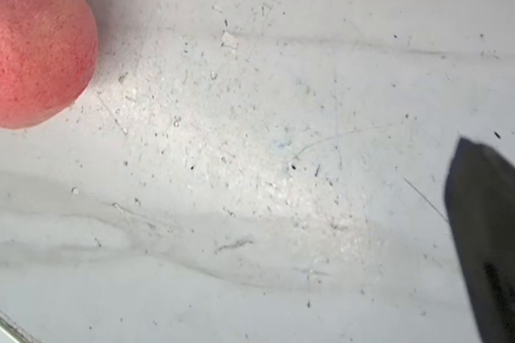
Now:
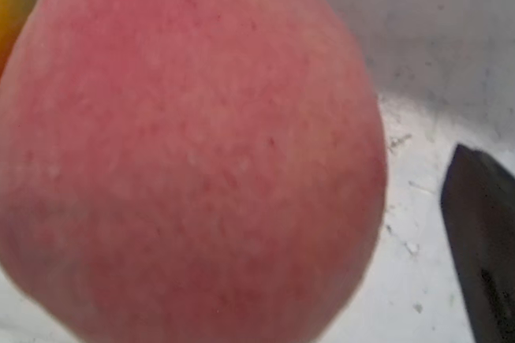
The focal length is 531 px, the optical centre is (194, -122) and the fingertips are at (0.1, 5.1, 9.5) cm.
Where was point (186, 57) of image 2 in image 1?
out of view
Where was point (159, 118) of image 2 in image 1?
[0, 17]
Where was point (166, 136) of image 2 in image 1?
[1, 23]
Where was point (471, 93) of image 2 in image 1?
[150, 52]
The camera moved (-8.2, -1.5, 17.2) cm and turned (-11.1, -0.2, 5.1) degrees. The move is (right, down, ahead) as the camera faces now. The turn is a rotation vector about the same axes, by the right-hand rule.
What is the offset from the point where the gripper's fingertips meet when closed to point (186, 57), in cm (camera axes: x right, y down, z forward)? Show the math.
In image 1: out of view, so can't triangulate
Depth ~ 8.0 cm
Right of the camera ~ -0.1 cm
Down from the camera ~ 2.5 cm
From the fingertips = (right, down, depth) - fingertips = (-0.1, 2.5, 8.0) - (0.1, 5.1, 9.5) = (-0.2, -2.6, -1.5) cm
Would closing now pinch that exact spot? no
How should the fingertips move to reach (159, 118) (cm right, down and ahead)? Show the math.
In image 1: (0, 17)
Lens distortion: small
With the camera's turn undone = (0, 17) rotated by (11.1, 0.2, -5.1) degrees = (17, -73)
Disparity in y = -73 - 118 = -191 px
Pixels from centre = -73 - (-122) = 49 px
Depth = (focal length * move down - pixels from centre * move ahead) / disparity = (531 * (-1.5) - 49 * 17.2) / (-191) = (-796.5 - 842.8) / (-191) = -1639.3 / (-191) = 8.6 cm
Right of the camera ~ -0.6 cm
Down from the camera ~ 3.6 cm
From the fingertips = (right, down, depth) - fingertips = (-0.6, 3.6, 8.6) - (0.1, 5.1, 9.5) = (-0.7, -1.5, -0.9) cm
Would closing now pinch that exact spot? maybe
